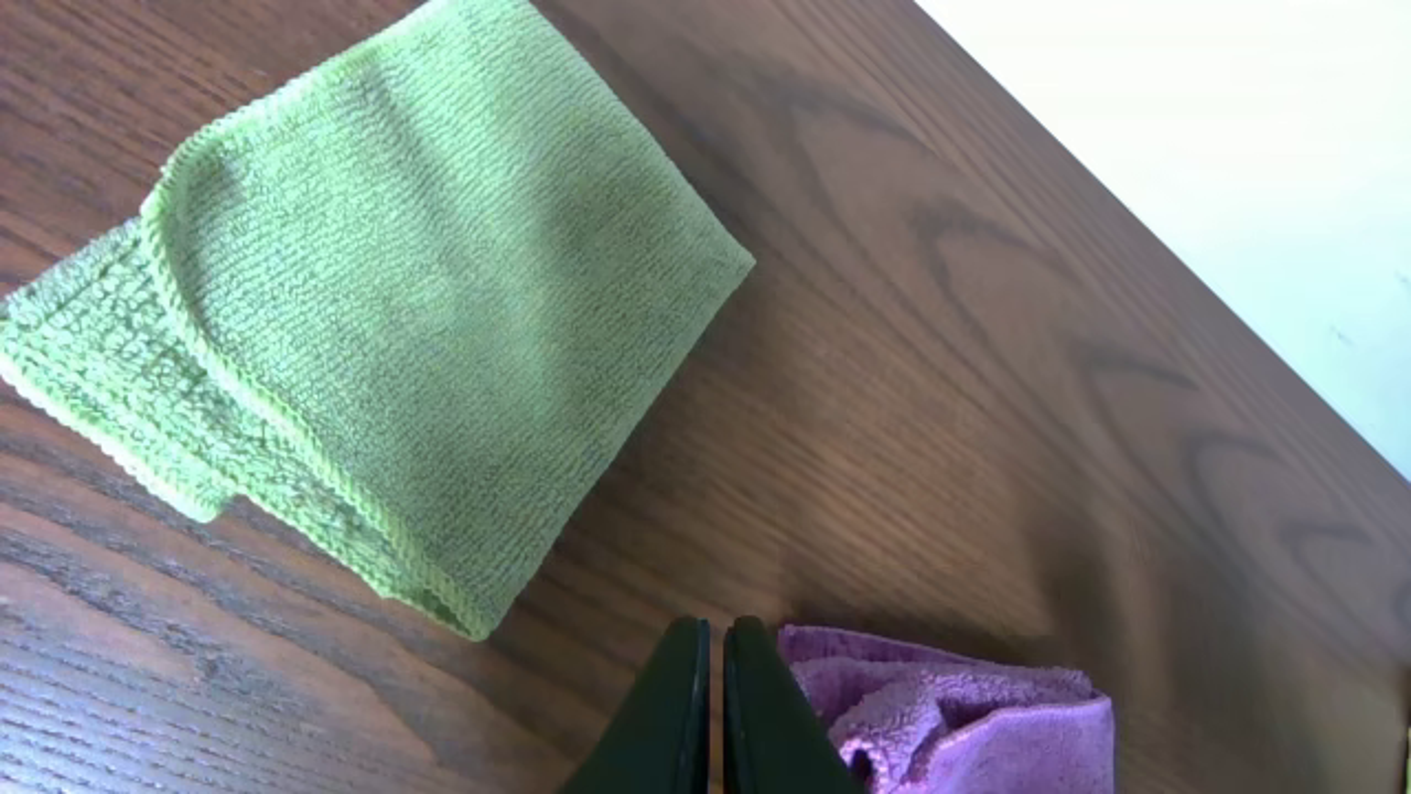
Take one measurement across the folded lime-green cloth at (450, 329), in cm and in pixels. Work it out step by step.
Physical size ≈ 11.4 cm
Endpoints: (190, 136), (617, 453)
Size in the image = √((617 − 190)² + (453 − 136)²) = 532 px
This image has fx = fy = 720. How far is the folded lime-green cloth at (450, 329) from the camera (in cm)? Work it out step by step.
Depth = focal length × physical size ÷ size in the image = 720 × 11.4 ÷ 532 = 15.4 cm
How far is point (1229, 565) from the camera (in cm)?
38.1
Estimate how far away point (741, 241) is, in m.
0.263
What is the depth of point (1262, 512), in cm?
40.3
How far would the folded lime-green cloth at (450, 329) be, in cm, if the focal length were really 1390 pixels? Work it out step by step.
Depth = focal length × physical size ÷ size in the image = 1390 × 11.4 ÷ 532 = 29.8 cm
